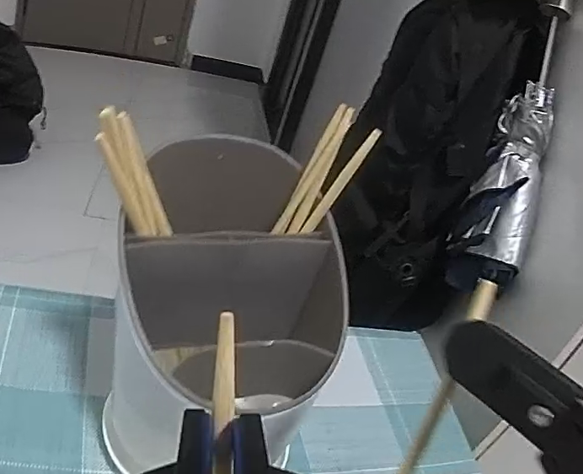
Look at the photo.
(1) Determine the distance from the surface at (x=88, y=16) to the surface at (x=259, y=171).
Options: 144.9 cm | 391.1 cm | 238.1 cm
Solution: 238.1 cm
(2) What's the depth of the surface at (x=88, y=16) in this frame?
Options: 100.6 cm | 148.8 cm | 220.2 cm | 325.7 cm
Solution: 220.2 cm
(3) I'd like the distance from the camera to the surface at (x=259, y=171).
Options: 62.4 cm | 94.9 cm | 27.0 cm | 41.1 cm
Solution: 27.0 cm
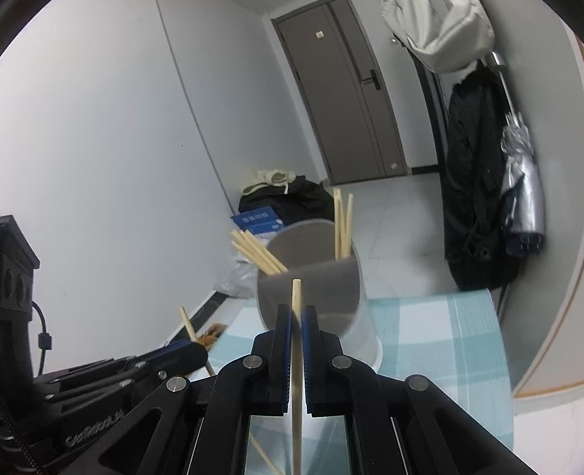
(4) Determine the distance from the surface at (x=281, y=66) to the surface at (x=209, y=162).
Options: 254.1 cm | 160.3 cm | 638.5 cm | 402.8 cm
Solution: 160.3 cm
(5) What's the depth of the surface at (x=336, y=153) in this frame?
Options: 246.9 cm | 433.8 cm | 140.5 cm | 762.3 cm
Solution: 246.9 cm
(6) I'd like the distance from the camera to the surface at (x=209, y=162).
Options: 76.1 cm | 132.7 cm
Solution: 132.7 cm
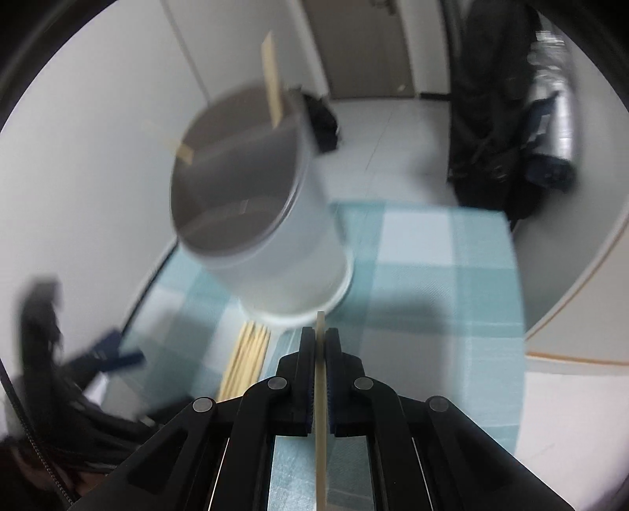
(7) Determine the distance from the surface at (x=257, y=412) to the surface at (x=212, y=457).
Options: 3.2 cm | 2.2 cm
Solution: 2.2 cm
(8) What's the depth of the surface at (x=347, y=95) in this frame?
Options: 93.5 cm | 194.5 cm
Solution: 194.5 cm
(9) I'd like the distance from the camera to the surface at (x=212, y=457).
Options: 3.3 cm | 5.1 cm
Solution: 5.1 cm
